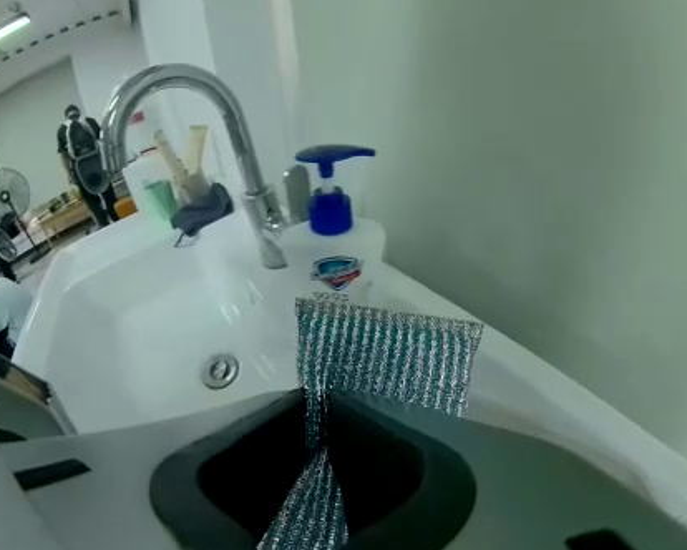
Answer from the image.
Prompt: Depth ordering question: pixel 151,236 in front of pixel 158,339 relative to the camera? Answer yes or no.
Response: no

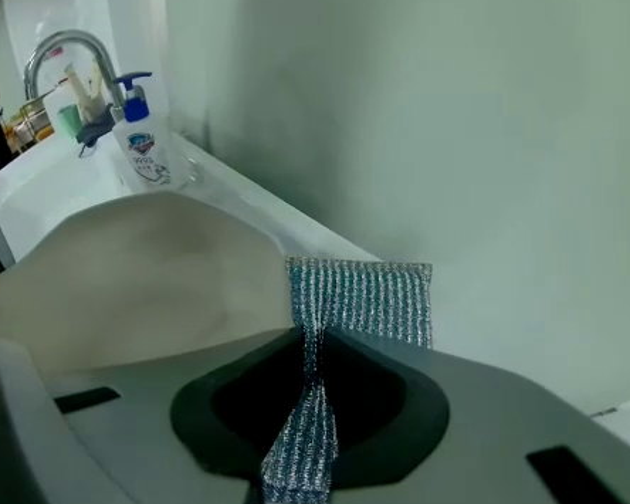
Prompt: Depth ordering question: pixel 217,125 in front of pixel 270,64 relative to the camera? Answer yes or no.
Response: no

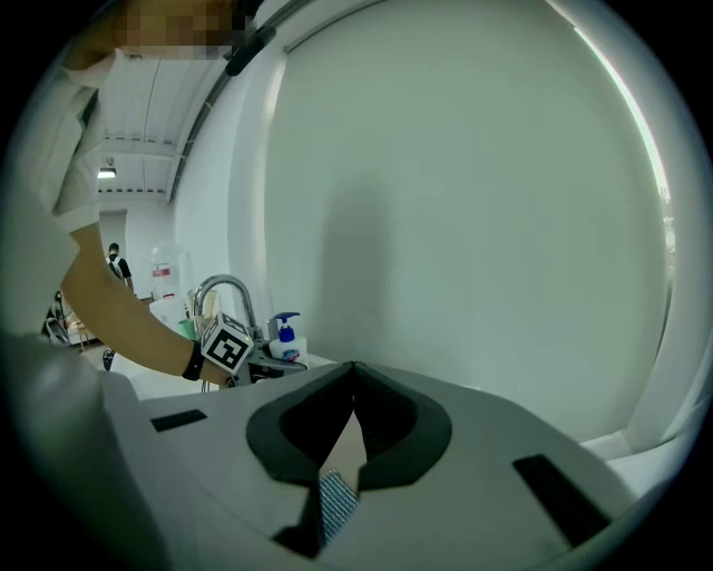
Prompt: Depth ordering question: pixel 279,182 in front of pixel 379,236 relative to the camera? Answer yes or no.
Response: no

